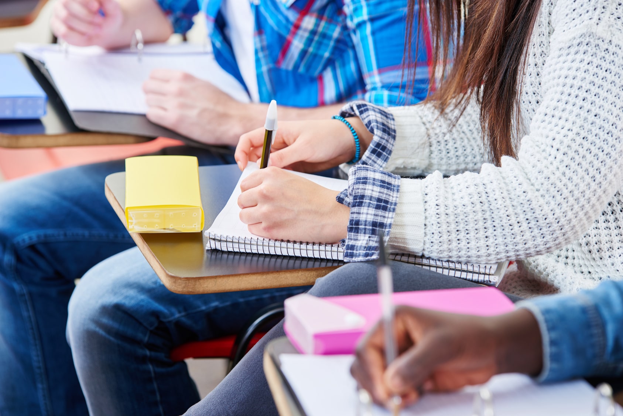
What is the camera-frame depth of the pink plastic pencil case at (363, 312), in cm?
117.5
